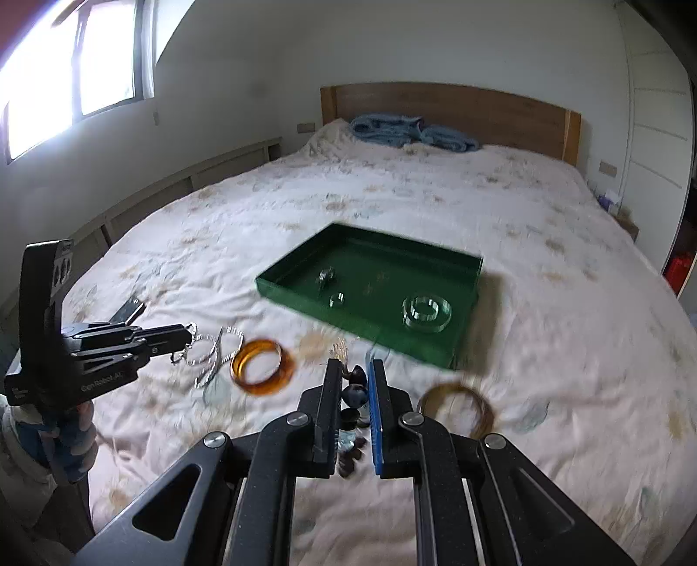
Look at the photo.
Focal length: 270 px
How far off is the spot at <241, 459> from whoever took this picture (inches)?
2.5 inches
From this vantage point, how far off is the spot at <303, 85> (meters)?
1.602 meters
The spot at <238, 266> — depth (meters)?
0.482 meters
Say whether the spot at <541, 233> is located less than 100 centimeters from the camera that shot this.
yes
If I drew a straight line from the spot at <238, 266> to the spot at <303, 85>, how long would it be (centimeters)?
196.1 centimeters
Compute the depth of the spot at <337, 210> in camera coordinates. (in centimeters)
66.3 centimeters
